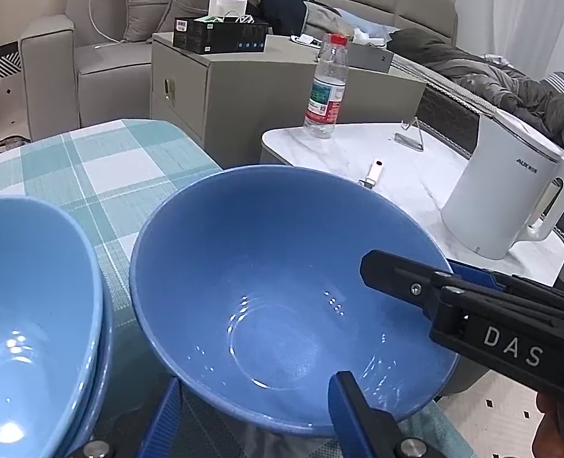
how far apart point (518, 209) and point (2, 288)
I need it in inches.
25.1 in.
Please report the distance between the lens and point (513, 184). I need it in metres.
0.458 m.
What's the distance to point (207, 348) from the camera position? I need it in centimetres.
17.9 cm.
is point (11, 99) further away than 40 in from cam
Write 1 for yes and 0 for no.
1
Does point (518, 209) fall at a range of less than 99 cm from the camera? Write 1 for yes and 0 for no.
1
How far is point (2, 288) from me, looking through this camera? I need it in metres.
0.157 m.
